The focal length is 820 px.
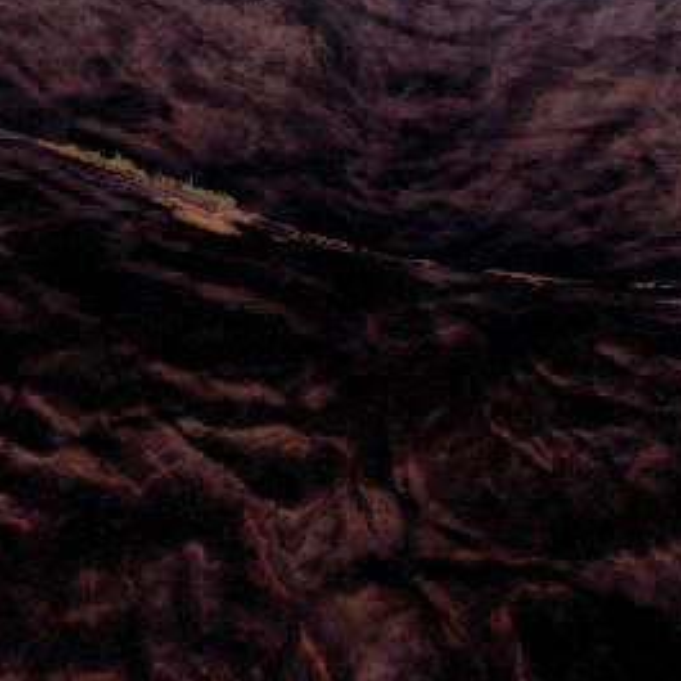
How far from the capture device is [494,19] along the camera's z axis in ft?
32.5

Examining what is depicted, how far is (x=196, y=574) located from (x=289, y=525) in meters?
0.38

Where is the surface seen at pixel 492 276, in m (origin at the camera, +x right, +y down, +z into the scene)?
(1.01, -0.46, 5.59)

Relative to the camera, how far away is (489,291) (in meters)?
4.91

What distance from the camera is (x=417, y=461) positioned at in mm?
3414

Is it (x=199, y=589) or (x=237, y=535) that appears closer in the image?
(x=199, y=589)

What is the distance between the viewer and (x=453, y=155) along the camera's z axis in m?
8.44

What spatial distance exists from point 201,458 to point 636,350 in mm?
2212

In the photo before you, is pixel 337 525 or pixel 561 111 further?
pixel 561 111

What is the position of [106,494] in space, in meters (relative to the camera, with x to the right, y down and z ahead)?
(-0.82, 0.51, 2.95)

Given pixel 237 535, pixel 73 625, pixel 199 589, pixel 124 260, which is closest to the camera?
pixel 73 625

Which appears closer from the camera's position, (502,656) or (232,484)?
(502,656)

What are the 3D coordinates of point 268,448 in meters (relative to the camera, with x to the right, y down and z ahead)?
(-0.29, 0.39, 3.30)

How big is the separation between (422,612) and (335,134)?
20.6 ft

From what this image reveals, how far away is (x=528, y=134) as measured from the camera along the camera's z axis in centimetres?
836

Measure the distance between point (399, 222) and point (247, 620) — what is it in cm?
535

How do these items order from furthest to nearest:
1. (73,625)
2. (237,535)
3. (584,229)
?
(584,229), (237,535), (73,625)

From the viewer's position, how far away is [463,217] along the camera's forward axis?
7578 mm

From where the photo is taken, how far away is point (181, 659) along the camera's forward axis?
8.50 ft

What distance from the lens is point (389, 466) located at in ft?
11.0

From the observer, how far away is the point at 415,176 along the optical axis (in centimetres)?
826

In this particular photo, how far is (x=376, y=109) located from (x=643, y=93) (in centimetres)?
274

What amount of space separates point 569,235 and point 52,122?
15.0 ft
